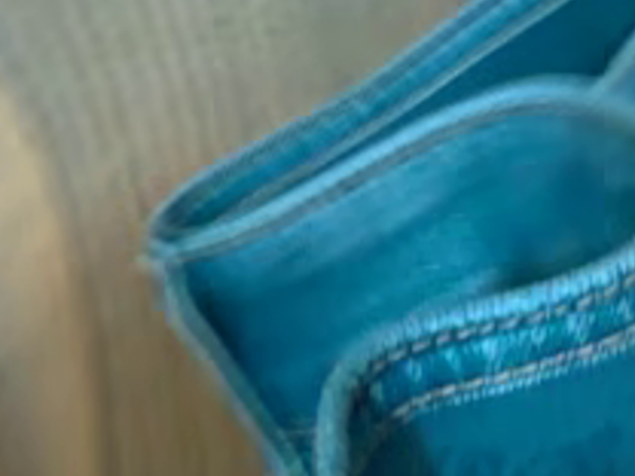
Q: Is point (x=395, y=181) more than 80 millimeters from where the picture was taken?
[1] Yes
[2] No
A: 1
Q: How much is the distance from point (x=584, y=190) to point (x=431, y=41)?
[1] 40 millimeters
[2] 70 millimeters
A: 1
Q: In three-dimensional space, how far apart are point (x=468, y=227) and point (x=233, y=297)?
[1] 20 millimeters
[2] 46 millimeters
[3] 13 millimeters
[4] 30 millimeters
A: 2
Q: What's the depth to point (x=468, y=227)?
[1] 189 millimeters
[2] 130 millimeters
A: 1
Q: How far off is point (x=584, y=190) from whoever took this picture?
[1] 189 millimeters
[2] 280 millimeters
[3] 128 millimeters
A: 1
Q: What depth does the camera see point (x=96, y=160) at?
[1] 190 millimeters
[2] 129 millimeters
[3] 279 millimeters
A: 1
